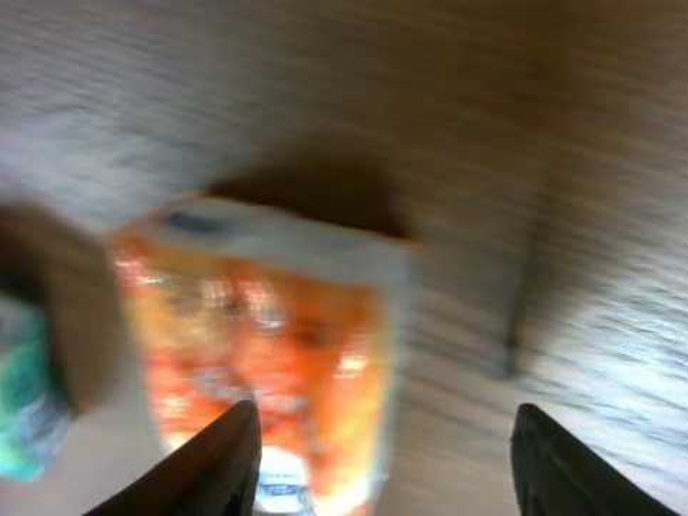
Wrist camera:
From where the camera sits, does pixel [121, 166] lie nearer than pixel [280, 281]? Write 1 for yes and 0 for no.
Answer:
0
Find the distance between pixel [79, 303] and pixel [121, 166]. No need to be exact.
Answer:
5cm.
Which one's further back, pixel [582, 419] or pixel [513, 99]?
Answer:
Pixel [582, 419].
Pixel [417, 288] and pixel [647, 221]: which one is nearer to the camera?
Answer:
Pixel [647, 221].
is pixel [79, 303] closer than 9cm to the camera
Write 1 for yes and 0 for no.
Answer:
0
